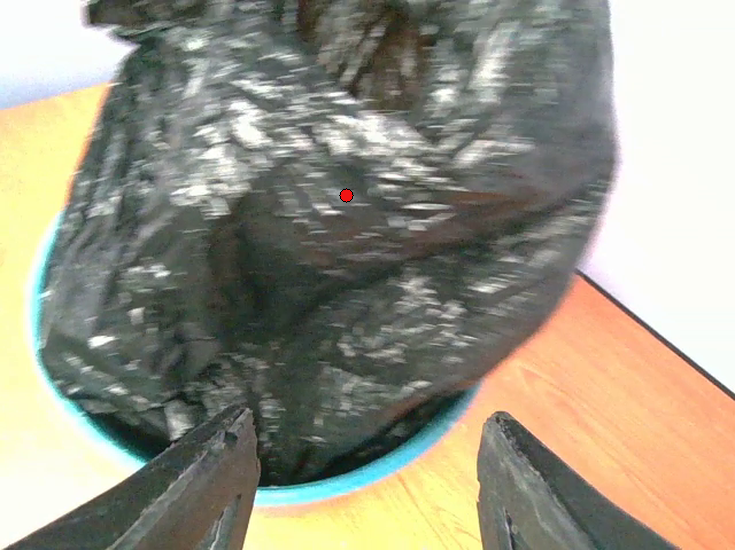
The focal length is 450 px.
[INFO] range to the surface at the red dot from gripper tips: 2.4 in
